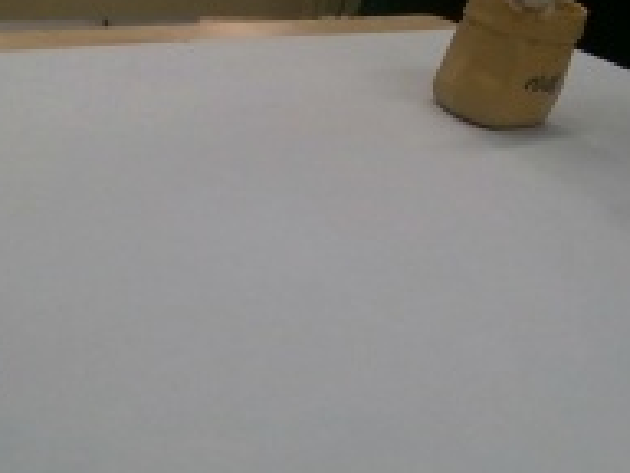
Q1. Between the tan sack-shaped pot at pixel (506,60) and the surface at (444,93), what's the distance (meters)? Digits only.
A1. 0.046

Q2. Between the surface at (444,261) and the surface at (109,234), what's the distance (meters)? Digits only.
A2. 0.142

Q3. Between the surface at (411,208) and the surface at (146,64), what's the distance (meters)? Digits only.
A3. 0.209

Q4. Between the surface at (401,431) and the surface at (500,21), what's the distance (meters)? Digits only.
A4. 0.304

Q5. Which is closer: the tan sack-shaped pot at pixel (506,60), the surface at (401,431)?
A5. surface at (401,431)

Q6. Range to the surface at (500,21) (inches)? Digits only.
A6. 17.4

